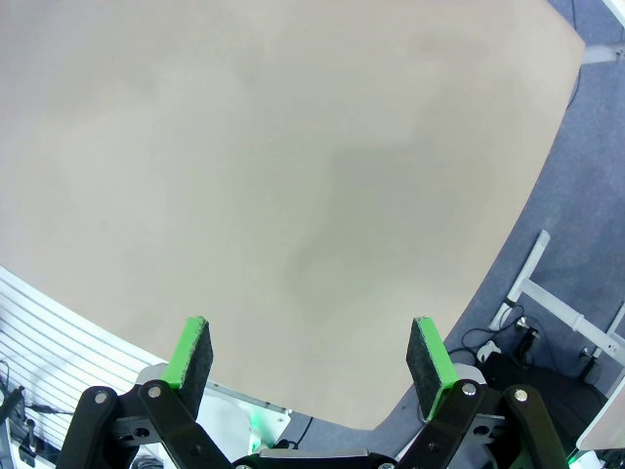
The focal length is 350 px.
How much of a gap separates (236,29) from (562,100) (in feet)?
1.240

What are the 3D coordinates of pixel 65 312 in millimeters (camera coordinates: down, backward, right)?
(114, -470, -401)

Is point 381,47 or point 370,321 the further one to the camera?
point 370,321

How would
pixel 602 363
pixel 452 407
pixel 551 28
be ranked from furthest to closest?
pixel 602 363
pixel 551 28
pixel 452 407

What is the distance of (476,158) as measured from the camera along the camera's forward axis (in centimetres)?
34.4

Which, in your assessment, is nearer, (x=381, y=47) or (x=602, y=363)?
(x=381, y=47)

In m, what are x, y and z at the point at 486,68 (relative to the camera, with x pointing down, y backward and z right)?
(-0.185, -0.319, 0.185)

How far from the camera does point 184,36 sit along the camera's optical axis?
0.934 ft

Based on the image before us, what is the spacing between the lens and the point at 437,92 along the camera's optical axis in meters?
0.322

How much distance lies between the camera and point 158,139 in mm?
309

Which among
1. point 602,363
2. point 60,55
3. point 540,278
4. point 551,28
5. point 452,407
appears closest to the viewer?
point 452,407

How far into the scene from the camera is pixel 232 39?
29.1 centimetres

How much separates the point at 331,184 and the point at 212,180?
114mm

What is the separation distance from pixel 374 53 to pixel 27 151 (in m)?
0.383

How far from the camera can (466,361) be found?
4.893ft

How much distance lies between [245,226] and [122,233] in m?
0.131

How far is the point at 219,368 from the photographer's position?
1.247 feet

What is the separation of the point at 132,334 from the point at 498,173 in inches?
17.63

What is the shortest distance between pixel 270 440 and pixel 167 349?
317mm

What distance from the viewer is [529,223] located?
1.336 m

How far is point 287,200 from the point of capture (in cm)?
33.8

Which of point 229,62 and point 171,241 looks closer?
point 229,62

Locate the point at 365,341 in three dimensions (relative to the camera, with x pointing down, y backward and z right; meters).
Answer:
(0.113, -0.387, 0.059)
